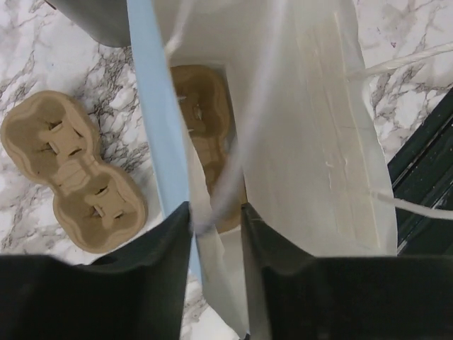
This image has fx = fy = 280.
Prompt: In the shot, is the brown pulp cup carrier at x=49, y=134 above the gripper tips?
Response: yes

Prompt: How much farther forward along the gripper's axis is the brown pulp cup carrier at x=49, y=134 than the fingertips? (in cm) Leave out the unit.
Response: 20.5

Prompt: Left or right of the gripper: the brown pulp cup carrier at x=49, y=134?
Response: left

